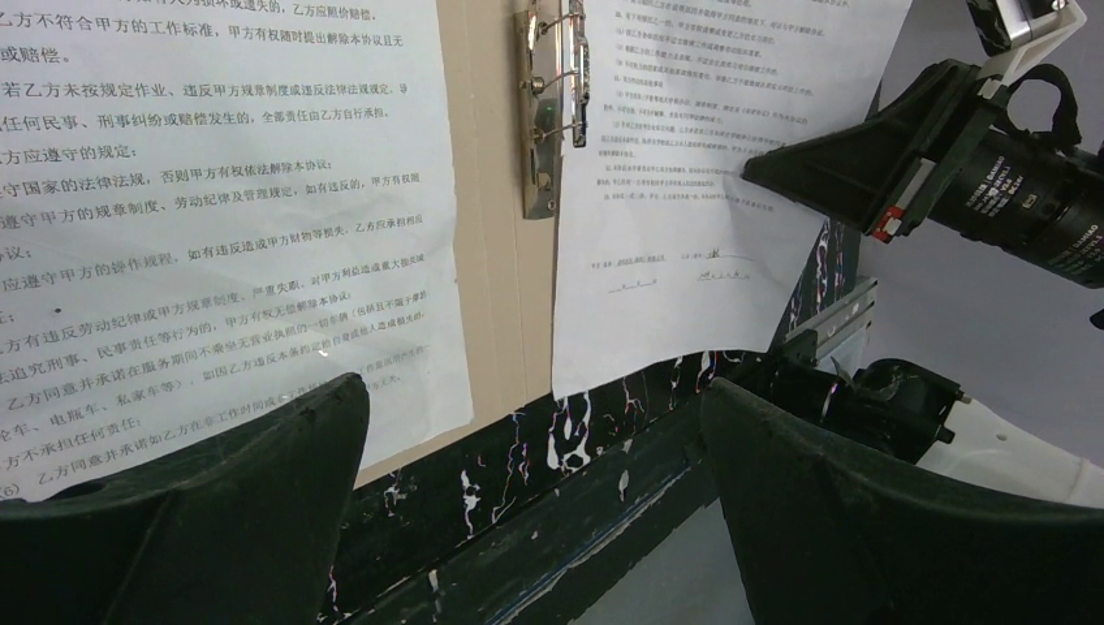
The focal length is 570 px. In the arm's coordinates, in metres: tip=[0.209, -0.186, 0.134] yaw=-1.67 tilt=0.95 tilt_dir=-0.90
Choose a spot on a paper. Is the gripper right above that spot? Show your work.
Paper: at (228, 201)
Where the gripper would land: (333, 306)
Gap right in the image ≈ -0.034 m
Gap up in the image ≈ 0.044 m
Image right, in the arm's axes = (cos(yaw), sin(yaw)) = (cos(-1.67), sin(-1.67)) = (-0.099, -0.995)
Image up, in the arm's axes = (-sin(yaw), cos(yaw)) = (0.995, -0.099)
Move = gap right × image right + gap up × image up = -0.034 × (-0.099, -0.995) + 0.044 × (0.995, -0.099) = (0.047, 0.029) m
Goal = tip + move = (0.209, -0.186) + (0.047, 0.029) = (0.256, -0.157) m
Distance to move = √(0.047² + 0.029²) = 0.055 m
Lined up (within 0.02 m)? 0.055 ≥ 0.02, so no
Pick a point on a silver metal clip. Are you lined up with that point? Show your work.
Silver metal clip: at (553, 51)
Where the gripper would land: (333, 306)
Gap right in the image ≈ 0.116 m
Gap up in the image ≈ 0.109 m
Image right, in the arm's axes = (cos(yaw), sin(yaw)) = (cos(-1.67), sin(-1.67)) = (-0.099, -0.995)
Image up, in the arm's axes = (-sin(yaw), cos(yaw)) = (0.995, -0.099)
Move = gap right × image right + gap up × image up = 0.116 × (-0.099, -0.995) + 0.109 × (0.995, -0.099) = (0.097, -0.126) m
Goal = tip + move = (0.209, -0.186) + (0.097, -0.126) = (0.306, -0.312) m
Distance to move = √(0.097² + (-0.126)²) = 0.159 m
Lined up (within 0.02 m)? 0.159 ≥ 0.02, so no
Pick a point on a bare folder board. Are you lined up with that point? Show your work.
Bare folder board: at (504, 244)
Where the gripper would land: (333, 306)
Gap right in the image ≈ 0.091 m
Gap up in the image ≈ 0.017 m
Image right, in the arm's axes = (cos(yaw), sin(yaw)) = (cos(-1.67), sin(-1.67)) = (-0.099, -0.995)
Image up, in the arm's axes = (-sin(yaw), cos(yaw)) = (0.995, -0.099)
Move = gap right × image right + gap up × image up = 0.091 × (-0.099, -0.995) + 0.017 × (0.995, -0.099) = (0.008, -0.092) m
Goal = tip + move = (0.209, -0.186) + (0.008, -0.092) = (0.217, -0.278) m
Distance to move = √(0.008² + (-0.092)²) = 0.092 m
Lined up (within 0.02 m)? 0.092 ≥ 0.02, so no
